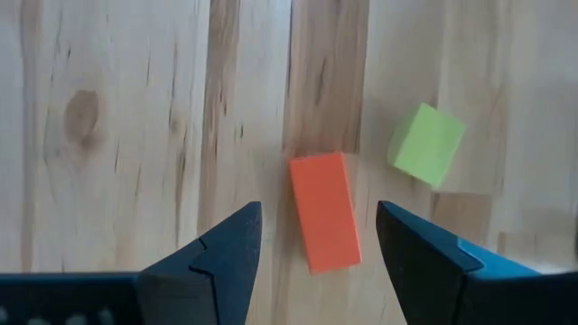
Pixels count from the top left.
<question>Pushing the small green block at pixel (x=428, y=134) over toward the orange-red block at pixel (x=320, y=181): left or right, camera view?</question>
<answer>left</answer>
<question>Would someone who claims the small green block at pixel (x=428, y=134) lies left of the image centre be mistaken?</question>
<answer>yes</answer>
